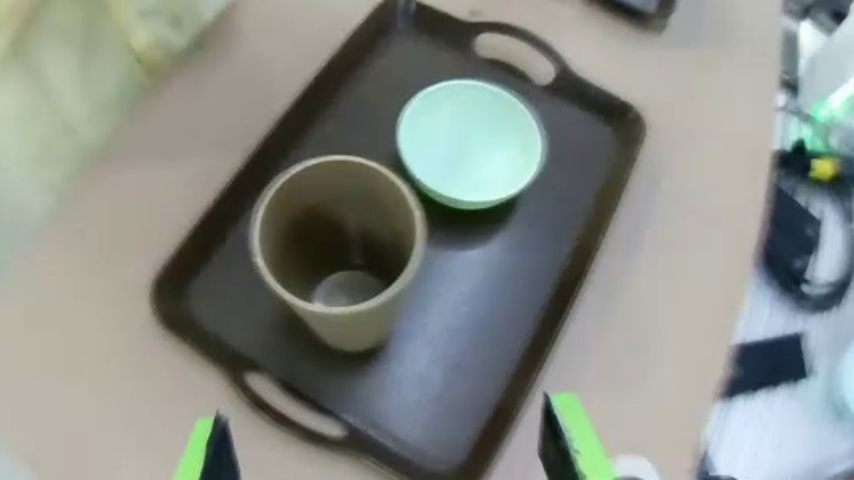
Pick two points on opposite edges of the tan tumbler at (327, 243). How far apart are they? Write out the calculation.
Real size ≈ 8.9 cm
Endpoints: (253, 212), (411, 279)
Apparent size = √((411 − 253)² + (279 − 212)²) = 172 px
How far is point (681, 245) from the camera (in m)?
0.465
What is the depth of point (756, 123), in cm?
52.6
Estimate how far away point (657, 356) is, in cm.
42.3
